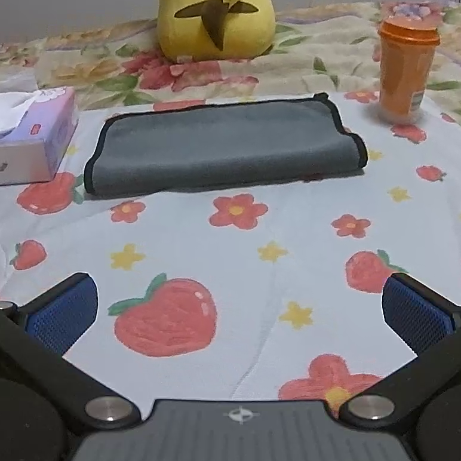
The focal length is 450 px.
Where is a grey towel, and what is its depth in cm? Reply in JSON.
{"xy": [260, 142], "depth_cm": 51.3}
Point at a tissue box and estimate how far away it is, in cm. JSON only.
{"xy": [28, 153], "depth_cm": 45.4}
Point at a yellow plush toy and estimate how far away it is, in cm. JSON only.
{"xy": [217, 10], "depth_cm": 75.6}
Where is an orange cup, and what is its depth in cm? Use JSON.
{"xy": [409, 40], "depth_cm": 50.6}
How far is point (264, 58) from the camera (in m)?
0.81
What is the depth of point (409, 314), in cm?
11.8
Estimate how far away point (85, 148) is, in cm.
53.7
